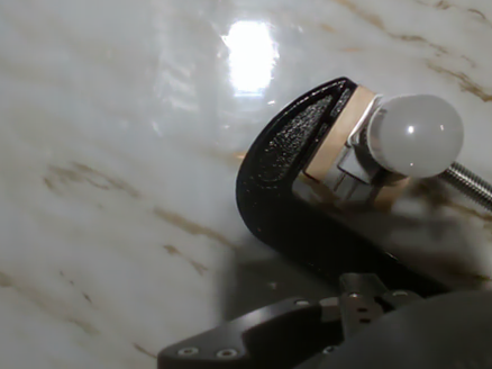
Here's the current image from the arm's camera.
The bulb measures 2.2 inches across.
